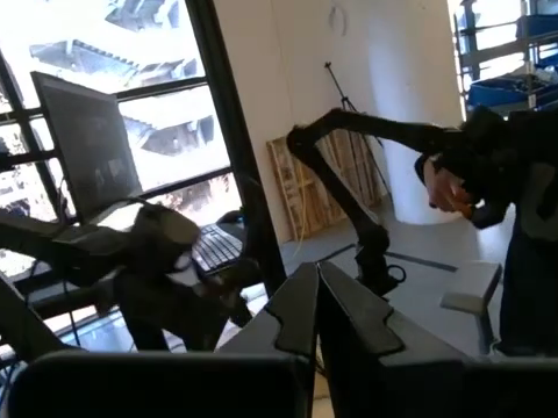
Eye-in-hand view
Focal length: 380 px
point (19,143) observed depth: 2.87m
real distance point (408,310) to point (19,143): 3.05m
point (185,192) depth estimate: 3.55m
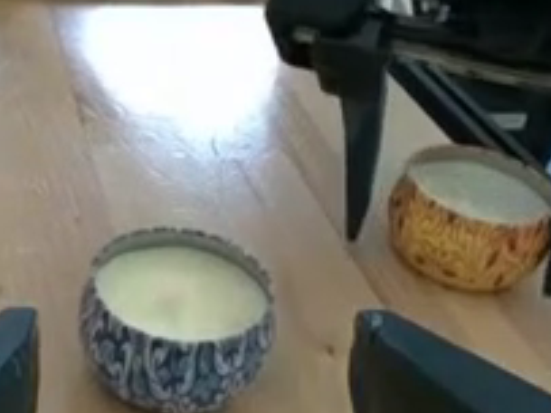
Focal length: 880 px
point (142,36) observed depth: 0.51m
real distance point (365,338) to point (47,229): 0.26m
point (381,63) depth estimate: 0.35m
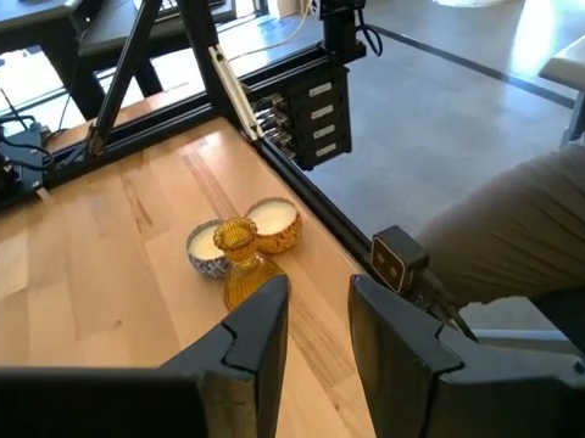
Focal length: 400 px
point (268,110) observed depth: 0.70m
real distance point (528,94) to point (78,358): 2.31m
point (243,245) depth estimate: 0.33m
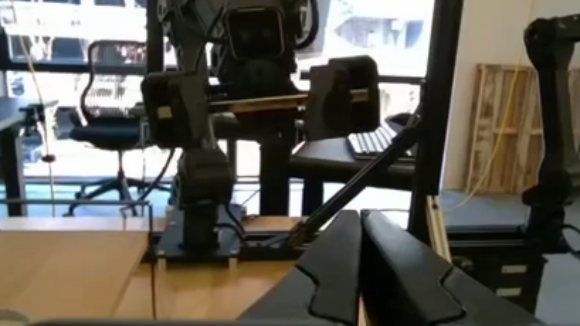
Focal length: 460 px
point (7,23) observed depth: 3.11m
real distance point (278,17) to point (465,51): 3.29m
point (487,10) depth estimate: 3.17m
